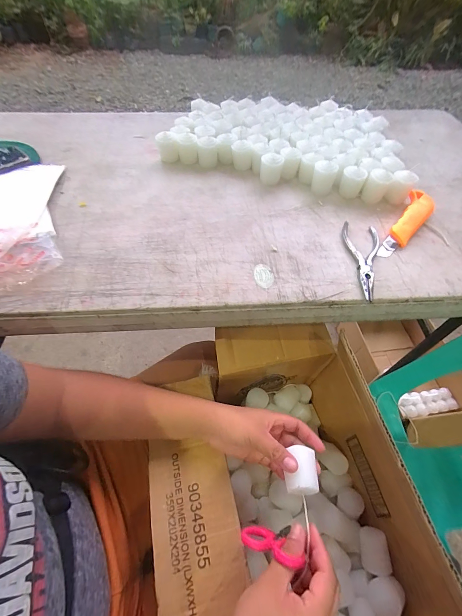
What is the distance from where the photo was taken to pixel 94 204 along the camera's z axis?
0.452 meters

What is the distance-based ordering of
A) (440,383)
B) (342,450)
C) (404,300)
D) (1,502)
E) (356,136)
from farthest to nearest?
(440,383), (356,136), (342,450), (404,300), (1,502)

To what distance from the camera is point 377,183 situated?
469 millimetres

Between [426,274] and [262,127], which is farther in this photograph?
[262,127]

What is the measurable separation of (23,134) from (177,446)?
695mm

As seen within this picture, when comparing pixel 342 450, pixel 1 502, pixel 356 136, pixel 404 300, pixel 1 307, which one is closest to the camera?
pixel 1 502

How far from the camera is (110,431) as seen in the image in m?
0.344

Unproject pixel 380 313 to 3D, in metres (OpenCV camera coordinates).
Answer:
(0.203, 0.007, 0.384)

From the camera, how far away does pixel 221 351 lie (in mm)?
434

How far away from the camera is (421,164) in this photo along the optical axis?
22.86 inches

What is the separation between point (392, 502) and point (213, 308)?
0.357 meters

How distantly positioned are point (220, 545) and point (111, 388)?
21.9 centimetres

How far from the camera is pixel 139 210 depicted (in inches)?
17.71

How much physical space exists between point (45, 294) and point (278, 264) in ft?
0.992

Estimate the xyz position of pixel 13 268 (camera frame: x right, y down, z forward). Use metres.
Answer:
(-0.267, -0.049, 0.347)

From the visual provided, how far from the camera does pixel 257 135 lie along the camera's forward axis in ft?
1.710

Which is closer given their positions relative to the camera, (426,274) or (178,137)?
(426,274)

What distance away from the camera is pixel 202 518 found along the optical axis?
1.093 ft

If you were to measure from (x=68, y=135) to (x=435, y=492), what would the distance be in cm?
103.1

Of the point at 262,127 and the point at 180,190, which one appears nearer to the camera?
the point at 180,190

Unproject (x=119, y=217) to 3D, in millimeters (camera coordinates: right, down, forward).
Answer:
(-173, -141, 437)

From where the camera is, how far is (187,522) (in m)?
0.331

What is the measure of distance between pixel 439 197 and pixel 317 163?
0.778 feet
